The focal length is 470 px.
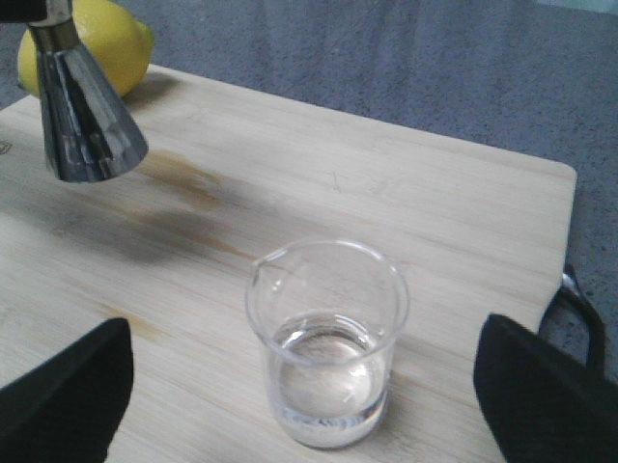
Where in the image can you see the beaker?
(327, 348)

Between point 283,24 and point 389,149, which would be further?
point 283,24

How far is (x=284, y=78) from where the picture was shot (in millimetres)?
425

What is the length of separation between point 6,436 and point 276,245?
0.182m

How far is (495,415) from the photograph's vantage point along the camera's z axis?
10.7 centimetres

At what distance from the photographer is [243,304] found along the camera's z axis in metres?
0.220

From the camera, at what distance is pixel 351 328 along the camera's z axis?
19.2cm

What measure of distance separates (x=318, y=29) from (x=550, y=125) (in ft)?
0.855

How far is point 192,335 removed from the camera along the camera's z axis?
0.682 ft

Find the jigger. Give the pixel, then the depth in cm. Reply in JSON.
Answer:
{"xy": [88, 126], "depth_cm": 18.6}

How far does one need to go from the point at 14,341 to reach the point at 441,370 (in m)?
0.183

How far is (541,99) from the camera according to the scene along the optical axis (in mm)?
390

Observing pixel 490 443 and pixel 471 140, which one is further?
pixel 471 140

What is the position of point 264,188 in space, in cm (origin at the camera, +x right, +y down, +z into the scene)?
(-2.9, -2.0, 28.2)

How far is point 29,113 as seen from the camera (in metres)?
0.354

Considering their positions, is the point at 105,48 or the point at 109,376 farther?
the point at 105,48

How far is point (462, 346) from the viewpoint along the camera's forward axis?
201 millimetres

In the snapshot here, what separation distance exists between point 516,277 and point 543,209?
57 millimetres

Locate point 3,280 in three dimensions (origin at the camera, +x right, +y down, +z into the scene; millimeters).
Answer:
(-151, 29, 234)
